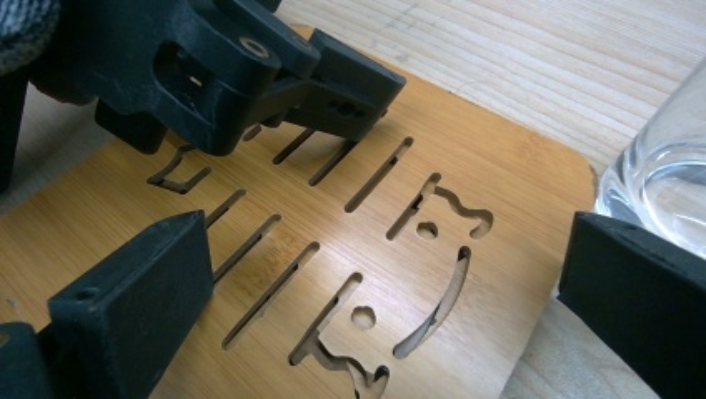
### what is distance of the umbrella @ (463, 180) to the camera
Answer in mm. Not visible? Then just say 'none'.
none

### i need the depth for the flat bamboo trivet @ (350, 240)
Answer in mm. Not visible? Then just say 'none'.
107

